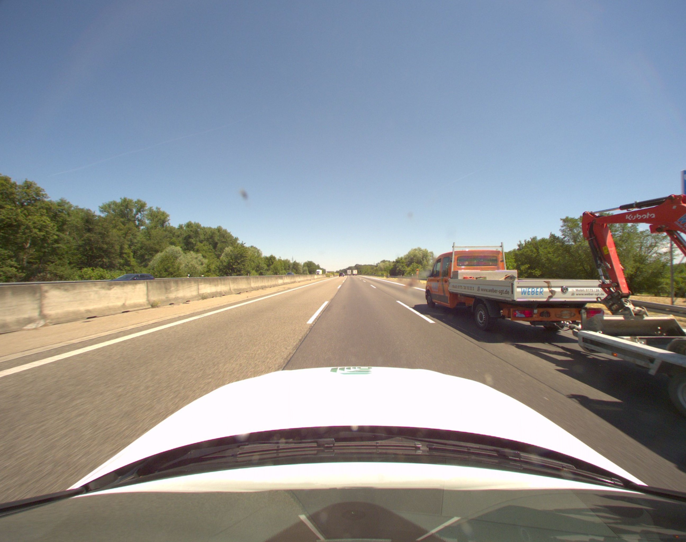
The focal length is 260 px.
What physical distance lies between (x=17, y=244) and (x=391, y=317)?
80103 mm

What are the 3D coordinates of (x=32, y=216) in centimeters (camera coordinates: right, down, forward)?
(-5915, -992, 4820)

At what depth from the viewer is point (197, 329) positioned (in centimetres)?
694

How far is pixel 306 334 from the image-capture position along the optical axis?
6.25 metres

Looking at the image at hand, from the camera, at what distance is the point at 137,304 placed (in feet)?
33.3

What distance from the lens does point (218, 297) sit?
50.0 feet

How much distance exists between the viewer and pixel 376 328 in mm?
6765

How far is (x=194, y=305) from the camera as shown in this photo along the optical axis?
11854 millimetres

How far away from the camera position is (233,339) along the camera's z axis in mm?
5734

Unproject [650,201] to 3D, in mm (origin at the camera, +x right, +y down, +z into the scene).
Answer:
(4455, -985, 3777)

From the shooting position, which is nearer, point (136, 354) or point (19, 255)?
point (136, 354)

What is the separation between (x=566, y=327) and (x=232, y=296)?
52.1 ft

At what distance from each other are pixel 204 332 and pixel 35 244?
222 feet

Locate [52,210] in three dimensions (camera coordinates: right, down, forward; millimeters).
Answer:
(-58029, -11396, 50349)

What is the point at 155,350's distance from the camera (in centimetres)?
499

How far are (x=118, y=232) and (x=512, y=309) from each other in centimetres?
9761

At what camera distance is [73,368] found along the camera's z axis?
160 inches

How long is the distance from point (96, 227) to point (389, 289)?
81446mm

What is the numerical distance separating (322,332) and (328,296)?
9311mm

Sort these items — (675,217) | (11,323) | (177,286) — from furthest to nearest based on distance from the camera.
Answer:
(177,286) → (11,323) → (675,217)

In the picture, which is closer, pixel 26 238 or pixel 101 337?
pixel 101 337

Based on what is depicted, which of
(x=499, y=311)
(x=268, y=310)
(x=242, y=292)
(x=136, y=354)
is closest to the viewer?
(x=136, y=354)

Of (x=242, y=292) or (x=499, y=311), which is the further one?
(x=242, y=292)
